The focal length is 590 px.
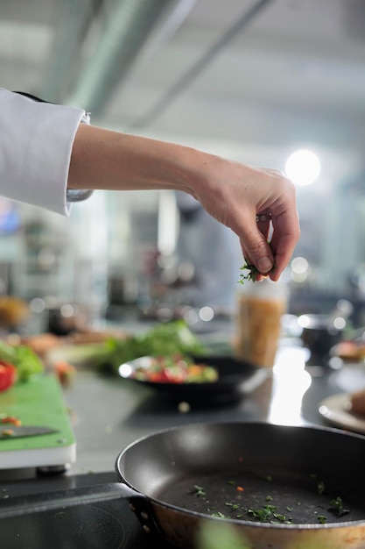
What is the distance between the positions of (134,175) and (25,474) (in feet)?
1.82

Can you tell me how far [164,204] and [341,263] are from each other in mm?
3309

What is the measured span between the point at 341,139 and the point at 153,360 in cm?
695

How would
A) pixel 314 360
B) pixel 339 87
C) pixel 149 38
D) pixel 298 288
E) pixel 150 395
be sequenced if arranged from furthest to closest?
pixel 298 288
pixel 339 87
pixel 149 38
pixel 314 360
pixel 150 395

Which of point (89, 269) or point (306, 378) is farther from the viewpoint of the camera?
point (89, 269)

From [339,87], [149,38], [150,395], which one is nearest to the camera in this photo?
[150,395]

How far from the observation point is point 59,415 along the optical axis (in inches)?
46.8

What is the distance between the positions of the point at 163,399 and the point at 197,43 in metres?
4.01

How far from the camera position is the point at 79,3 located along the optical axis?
10.7 feet

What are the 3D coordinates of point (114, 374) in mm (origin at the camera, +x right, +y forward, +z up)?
(-220, 1899, -319)

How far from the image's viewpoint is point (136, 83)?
6.20 metres

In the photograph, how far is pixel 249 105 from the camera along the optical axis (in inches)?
281

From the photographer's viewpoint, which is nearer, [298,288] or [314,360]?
[314,360]

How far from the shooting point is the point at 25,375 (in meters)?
1.46

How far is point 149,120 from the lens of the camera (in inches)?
291

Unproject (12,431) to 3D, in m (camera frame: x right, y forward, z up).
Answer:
(-0.30, 1.04, -0.28)

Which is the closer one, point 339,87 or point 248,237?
point 248,237

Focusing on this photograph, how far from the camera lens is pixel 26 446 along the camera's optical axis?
0.99m

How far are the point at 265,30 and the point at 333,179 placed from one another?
19.0 feet

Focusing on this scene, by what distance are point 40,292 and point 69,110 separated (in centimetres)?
912

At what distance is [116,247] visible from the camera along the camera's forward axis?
1052cm

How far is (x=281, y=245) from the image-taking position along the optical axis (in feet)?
2.81

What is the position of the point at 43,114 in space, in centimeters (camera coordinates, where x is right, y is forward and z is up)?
(-19, 82, 22)
